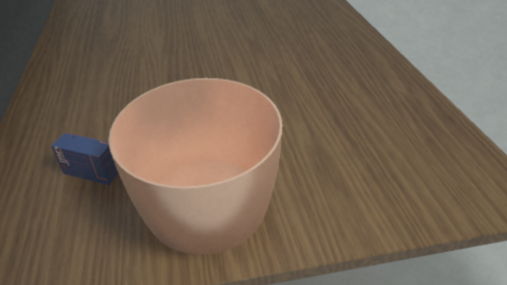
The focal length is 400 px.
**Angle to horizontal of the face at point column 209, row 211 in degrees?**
86

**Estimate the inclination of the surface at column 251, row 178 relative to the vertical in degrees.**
1

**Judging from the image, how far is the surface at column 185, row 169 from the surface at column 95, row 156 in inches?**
6

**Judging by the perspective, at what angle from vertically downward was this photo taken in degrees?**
49

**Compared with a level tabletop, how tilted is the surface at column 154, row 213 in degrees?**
84

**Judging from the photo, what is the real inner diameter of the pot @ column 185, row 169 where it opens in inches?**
10

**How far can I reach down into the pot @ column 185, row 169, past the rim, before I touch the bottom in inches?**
7

